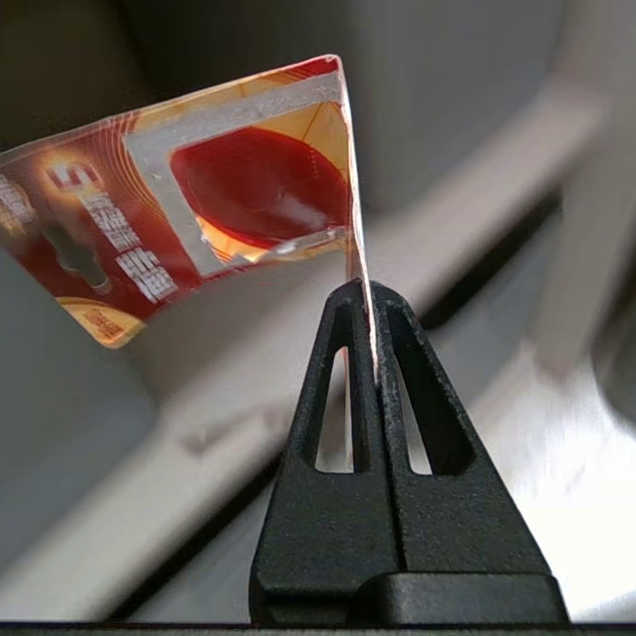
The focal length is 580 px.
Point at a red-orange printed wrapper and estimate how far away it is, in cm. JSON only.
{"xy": [195, 188], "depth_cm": 14.9}
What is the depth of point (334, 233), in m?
0.163
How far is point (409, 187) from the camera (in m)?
0.462
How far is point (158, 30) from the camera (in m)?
0.521
